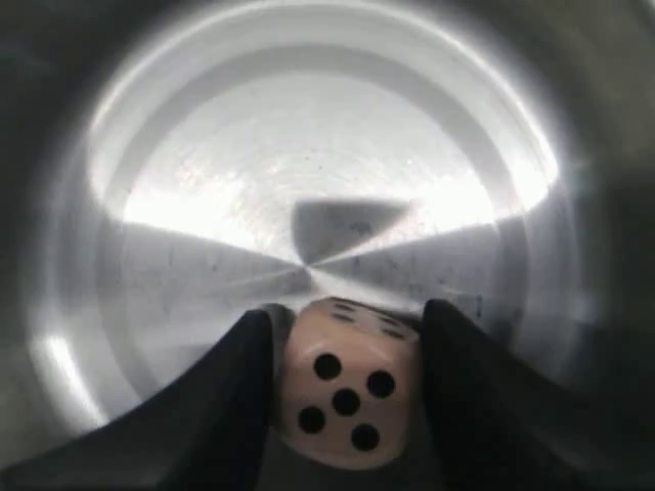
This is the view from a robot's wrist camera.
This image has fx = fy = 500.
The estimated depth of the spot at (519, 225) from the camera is 12.6cm.
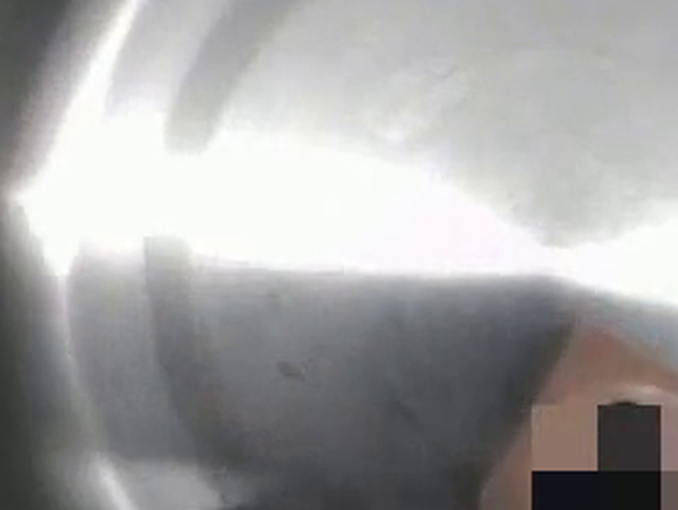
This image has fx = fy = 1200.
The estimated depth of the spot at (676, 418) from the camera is 13.7cm.
